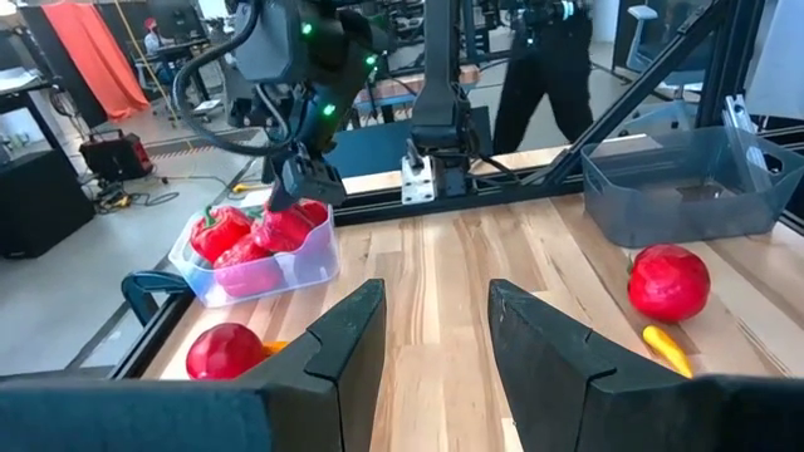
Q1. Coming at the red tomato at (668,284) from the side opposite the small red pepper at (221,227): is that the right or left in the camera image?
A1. right

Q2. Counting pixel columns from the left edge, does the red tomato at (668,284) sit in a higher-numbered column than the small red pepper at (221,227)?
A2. yes

